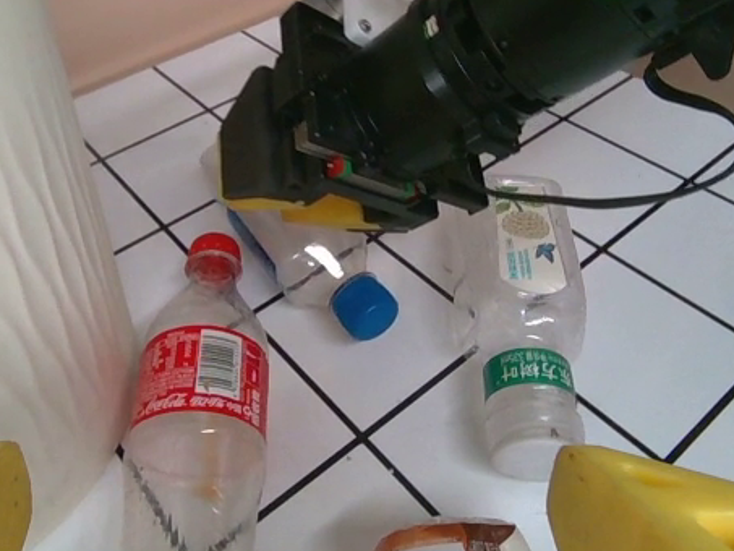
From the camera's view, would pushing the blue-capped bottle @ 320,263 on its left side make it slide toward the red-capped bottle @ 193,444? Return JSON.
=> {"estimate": "no"}
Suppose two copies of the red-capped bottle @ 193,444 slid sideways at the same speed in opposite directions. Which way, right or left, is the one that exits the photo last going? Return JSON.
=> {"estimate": "right"}
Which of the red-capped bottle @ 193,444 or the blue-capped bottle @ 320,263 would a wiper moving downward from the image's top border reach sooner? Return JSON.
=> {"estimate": "the blue-capped bottle"}
